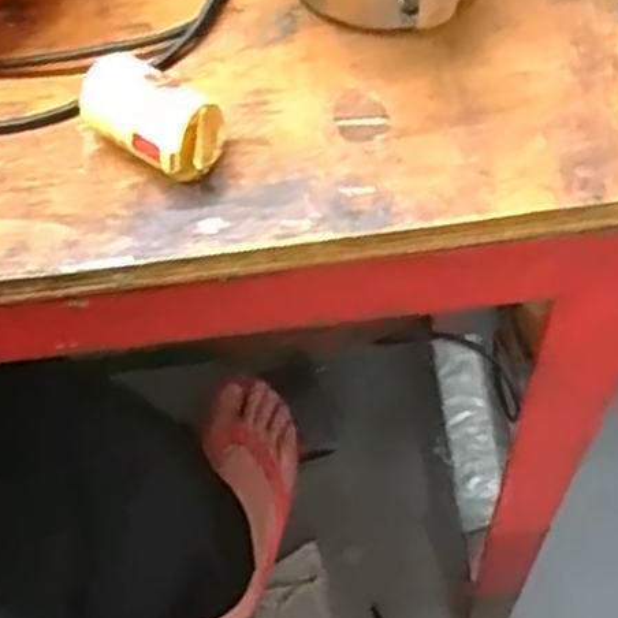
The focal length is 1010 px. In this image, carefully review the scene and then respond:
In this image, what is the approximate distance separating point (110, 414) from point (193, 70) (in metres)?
0.35

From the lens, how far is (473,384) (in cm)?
88.6

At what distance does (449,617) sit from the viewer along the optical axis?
934mm

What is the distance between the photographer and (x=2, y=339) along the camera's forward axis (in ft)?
1.07

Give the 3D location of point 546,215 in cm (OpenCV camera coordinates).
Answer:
(6.9, -2.7, 28.9)

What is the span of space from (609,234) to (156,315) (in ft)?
0.47

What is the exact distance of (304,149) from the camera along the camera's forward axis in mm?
305

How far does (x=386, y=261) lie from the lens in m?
0.30

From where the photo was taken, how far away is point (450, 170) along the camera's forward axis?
296mm

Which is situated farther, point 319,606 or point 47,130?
point 319,606

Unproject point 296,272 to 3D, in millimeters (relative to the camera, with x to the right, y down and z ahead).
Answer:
(-4, -11, 306)

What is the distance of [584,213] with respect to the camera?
28.9cm

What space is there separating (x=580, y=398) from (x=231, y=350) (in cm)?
55.7

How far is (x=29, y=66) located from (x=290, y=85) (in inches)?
3.34

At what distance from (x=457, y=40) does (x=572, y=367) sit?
146 millimetres

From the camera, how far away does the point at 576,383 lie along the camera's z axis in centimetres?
41.7

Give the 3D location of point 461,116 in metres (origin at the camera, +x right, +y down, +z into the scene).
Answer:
(0.047, -0.059, 0.306)

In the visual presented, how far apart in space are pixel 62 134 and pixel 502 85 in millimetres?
137

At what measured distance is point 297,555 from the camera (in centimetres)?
97.1

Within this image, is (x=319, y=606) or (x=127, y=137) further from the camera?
(x=319, y=606)
